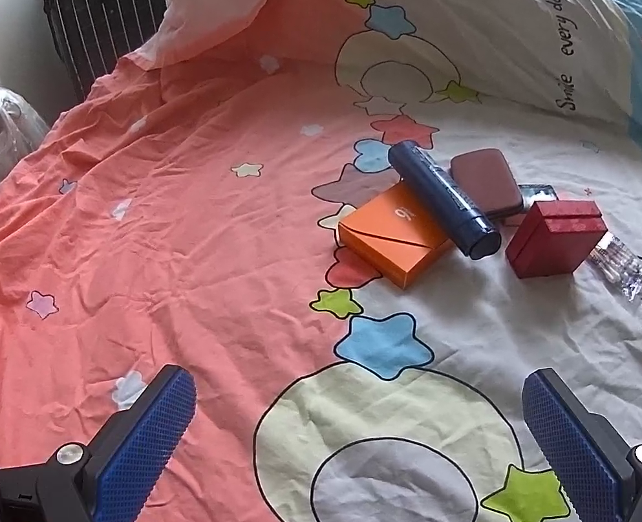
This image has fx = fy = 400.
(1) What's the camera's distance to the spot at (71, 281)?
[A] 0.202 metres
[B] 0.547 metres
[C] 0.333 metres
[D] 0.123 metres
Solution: C
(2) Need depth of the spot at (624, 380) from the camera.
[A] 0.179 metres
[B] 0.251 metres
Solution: B
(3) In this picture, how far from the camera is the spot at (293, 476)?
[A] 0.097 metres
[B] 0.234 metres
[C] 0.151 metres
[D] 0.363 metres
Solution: B
